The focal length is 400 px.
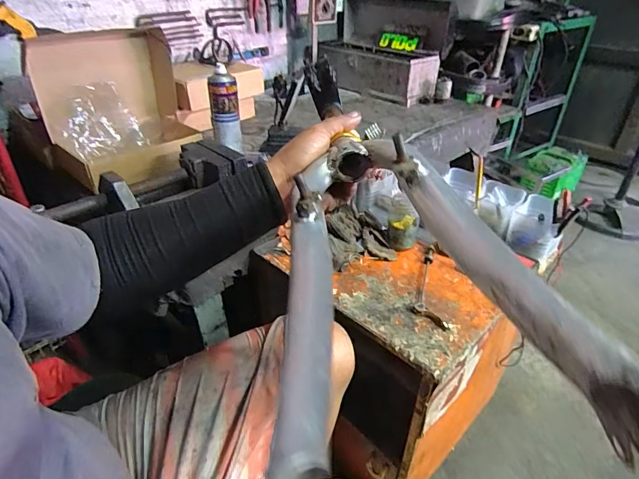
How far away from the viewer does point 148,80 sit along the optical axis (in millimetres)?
963

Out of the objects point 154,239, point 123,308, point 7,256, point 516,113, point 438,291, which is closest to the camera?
point 7,256

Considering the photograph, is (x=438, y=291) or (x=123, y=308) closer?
(x=438, y=291)

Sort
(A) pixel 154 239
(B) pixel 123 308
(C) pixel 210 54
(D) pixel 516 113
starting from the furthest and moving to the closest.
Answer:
(D) pixel 516 113, (C) pixel 210 54, (B) pixel 123 308, (A) pixel 154 239

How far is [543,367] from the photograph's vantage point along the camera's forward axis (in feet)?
3.82

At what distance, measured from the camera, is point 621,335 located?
133.9 centimetres

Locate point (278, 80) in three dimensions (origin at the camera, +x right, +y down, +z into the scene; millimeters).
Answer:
(-141, -550, 1396)

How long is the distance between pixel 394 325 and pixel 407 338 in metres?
0.03

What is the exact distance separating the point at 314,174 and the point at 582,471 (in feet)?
3.23

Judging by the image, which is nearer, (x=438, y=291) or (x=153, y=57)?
(x=438, y=291)

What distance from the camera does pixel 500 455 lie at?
949 mm

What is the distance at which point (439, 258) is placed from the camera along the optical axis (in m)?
0.80

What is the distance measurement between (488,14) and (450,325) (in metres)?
1.23

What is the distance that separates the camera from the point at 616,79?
7.153 feet

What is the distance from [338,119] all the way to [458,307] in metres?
0.40

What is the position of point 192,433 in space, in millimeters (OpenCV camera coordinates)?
(-146, 223, 464)

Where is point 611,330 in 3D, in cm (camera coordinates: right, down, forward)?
(97.5, 30.4, 135.0)

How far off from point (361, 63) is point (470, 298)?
1114mm

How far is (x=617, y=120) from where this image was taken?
230.1cm

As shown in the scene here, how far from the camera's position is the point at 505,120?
1.91m

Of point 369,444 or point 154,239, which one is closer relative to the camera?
point 154,239

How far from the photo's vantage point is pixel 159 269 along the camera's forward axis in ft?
1.49

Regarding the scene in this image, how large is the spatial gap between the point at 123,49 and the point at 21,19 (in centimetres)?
27.1
